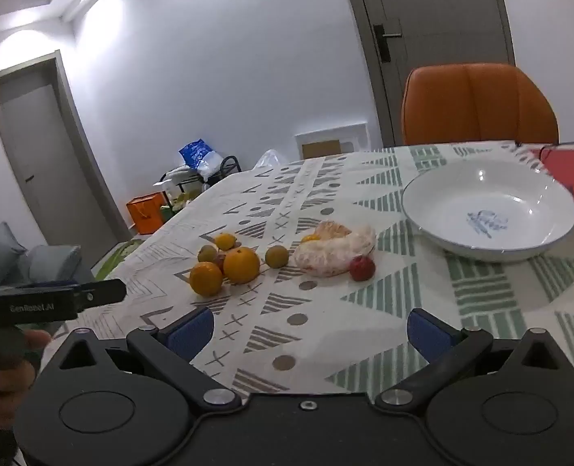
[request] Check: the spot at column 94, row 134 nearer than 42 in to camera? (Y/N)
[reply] N
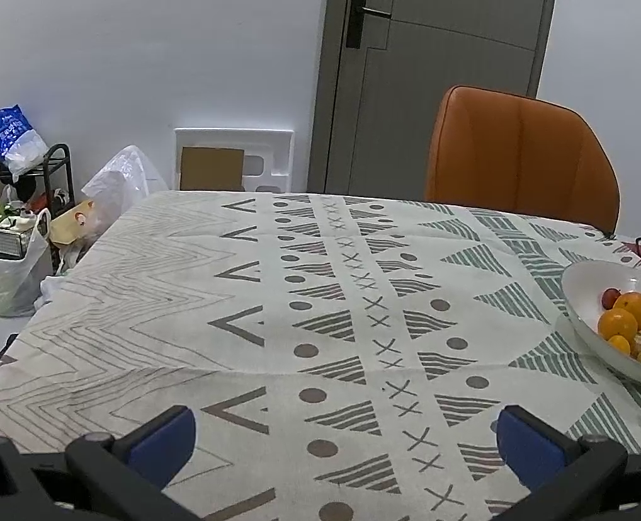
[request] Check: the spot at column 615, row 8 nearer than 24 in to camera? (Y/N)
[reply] N
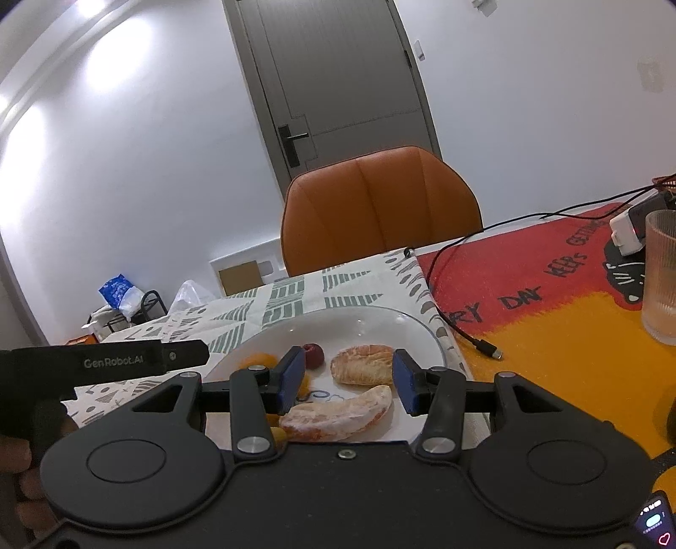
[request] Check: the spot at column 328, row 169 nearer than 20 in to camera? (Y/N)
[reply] N
